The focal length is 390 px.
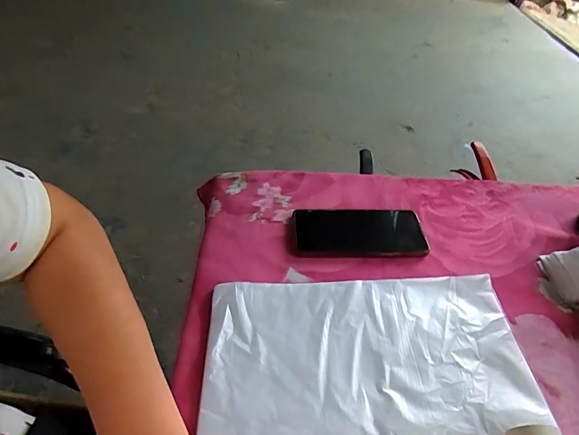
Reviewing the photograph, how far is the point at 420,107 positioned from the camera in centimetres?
170.1

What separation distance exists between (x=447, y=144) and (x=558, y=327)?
1.424m

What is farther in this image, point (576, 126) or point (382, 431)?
point (576, 126)

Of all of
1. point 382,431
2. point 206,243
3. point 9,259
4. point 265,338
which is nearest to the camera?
point 9,259

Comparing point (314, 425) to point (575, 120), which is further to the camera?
point (575, 120)

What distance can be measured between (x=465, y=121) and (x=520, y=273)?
1.425 meters

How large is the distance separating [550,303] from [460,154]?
1.422 meters

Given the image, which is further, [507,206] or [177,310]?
[177,310]

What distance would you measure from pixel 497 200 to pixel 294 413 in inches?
16.15

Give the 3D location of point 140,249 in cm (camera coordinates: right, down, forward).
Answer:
(-46.5, 10.0, 122.8)

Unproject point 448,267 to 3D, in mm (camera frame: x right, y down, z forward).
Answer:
(188, 59, 467)

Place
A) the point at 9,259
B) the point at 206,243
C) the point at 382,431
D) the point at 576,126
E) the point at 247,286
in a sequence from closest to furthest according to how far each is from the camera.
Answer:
the point at 9,259, the point at 382,431, the point at 247,286, the point at 206,243, the point at 576,126

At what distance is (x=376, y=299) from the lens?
422 mm

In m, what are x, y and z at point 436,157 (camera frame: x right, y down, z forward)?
(0.650, -0.264, 1.744)

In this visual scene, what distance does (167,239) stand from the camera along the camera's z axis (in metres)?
1.269

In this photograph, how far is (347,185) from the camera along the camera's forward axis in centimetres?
56.6

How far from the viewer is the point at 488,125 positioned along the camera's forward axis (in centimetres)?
171.4

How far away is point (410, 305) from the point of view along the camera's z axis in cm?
41.8

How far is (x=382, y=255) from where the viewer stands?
1.544ft

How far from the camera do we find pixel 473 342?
390 mm

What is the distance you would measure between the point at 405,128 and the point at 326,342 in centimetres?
154.2

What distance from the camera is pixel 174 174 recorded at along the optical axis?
4.711ft

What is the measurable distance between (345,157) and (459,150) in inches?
19.93
